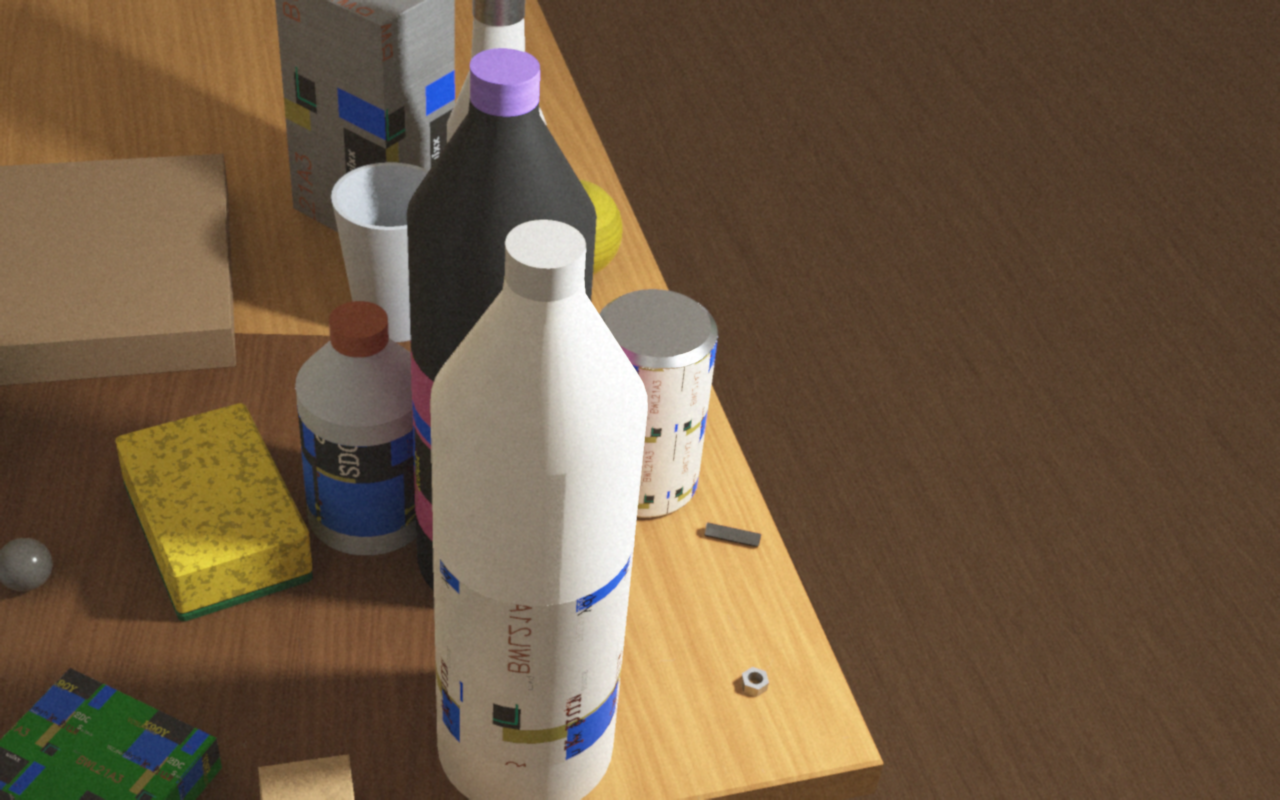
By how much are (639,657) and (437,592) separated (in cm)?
17.7

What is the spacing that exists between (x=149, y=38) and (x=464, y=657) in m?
0.76

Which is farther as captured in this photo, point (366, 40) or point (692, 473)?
point (366, 40)

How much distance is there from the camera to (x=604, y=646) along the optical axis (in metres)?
0.72

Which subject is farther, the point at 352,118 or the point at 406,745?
the point at 352,118

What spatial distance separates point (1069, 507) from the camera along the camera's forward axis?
210.4cm

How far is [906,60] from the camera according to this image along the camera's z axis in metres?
2.92

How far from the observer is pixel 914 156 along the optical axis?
8.832ft

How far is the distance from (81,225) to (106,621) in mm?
313

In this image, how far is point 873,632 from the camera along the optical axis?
6.314 ft

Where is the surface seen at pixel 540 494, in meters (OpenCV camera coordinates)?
(-0.039, 0.037, 0.637)

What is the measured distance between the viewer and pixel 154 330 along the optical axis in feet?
3.21

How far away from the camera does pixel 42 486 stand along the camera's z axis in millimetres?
922

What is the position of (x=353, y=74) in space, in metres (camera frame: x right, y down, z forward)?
(-0.179, -0.204, 1.018)

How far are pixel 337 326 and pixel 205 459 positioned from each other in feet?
0.42

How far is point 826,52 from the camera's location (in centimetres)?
292.4

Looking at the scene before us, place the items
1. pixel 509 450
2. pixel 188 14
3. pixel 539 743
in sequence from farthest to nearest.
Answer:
pixel 188 14 > pixel 539 743 > pixel 509 450
